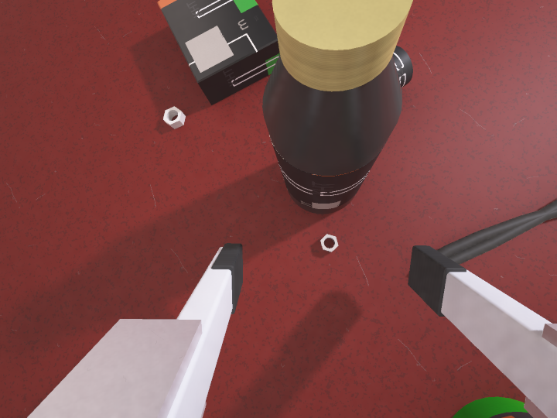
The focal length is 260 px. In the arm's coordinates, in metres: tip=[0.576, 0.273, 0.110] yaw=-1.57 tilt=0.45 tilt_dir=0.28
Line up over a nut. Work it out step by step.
Nut: pixel (333, 238)
Going straight down, the gripper lands at: (323, 265)
Error right in the image ~ 0.006 m
Error up in the image ~ 0.016 m
Image right, in the arm's axes = (cos(yaw), sin(yaw)) = (cos(-1.57), sin(-1.57)) = (0.001, -1.000)
Image up, in the arm's axes = (-sin(yaw), cos(yaw)) = (1.000, 0.001)
Move = error right * image right + error up * image up = 0.006 * (0.001, -1.000) + 0.016 * (1.000, 0.001) = (0.016, -0.006) m
Target = tip + move = (0.576, 0.273) + (0.016, -0.006) = (0.592, 0.267) m
Distance to move = sqrt(0.016**2 + (-0.006)**2) = 0.017 m
Already lined up (within 0.02 m)? 0.017 < 0.02, so yes
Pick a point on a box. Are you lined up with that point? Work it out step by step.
Box: pixel (223, 42)
Going straight down, the gripper lands at: (323, 265)
Error right in the image ~ -0.063 m
Error up in the image ~ 0.144 m
Image right, in the arm's axes = (cos(yaw), sin(yaw)) = (cos(-1.57), sin(-1.57)) = (0.001, -1.000)
Image up, in the arm's axes = (-sin(yaw), cos(yaw)) = (1.000, 0.001)
Move = error right * image right + error up * image up = -0.063 * (0.001, -1.000) + 0.144 * (1.000, 0.001) = (0.144, 0.063) m
Target = tip + move = (0.576, 0.273) + (0.144, 0.063) = (0.720, 0.336) m
Distance to move = sqrt(0.144**2 + 0.063**2) = 0.157 m
Lined up (within 0.02 m)? 0.157 >= 0.02, so no
